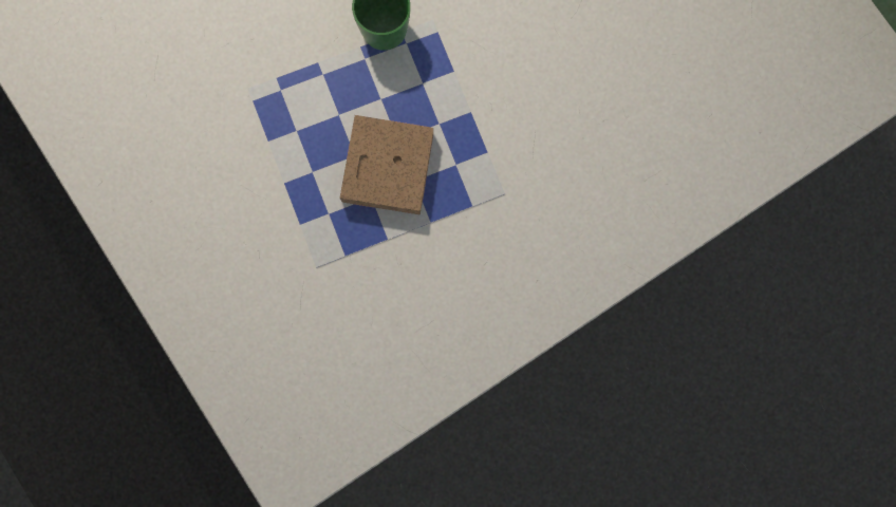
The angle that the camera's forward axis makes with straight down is 7 degrees.
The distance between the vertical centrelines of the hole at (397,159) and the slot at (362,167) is 4.5 cm.
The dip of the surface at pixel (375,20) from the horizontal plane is 0 degrees.
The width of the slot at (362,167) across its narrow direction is 1.1 cm.
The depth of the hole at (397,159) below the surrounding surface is 0.6 cm.
